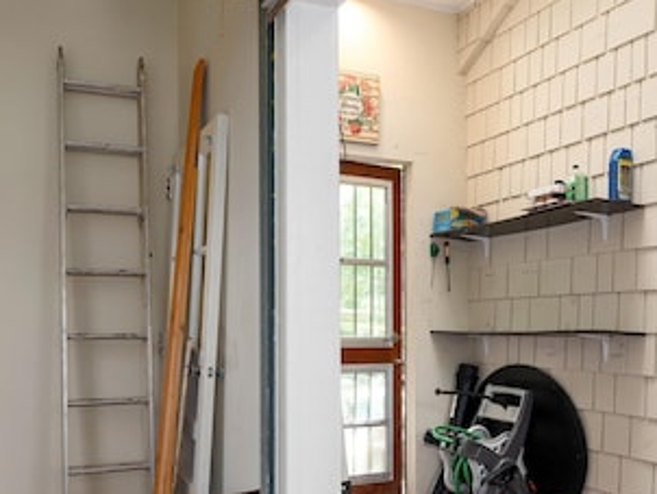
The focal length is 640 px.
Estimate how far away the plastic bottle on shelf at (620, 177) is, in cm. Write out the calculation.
Opposite edges: (621, 147), (618, 201)
Actual span ~ 27.3 cm
Span in pixels = sqrt((621 - 618)**2 + (201 - 147)**2) = 54 px
Depth = focal length * actual span / span in pixels = 640 * 27.3 / 54 = 323.6 cm
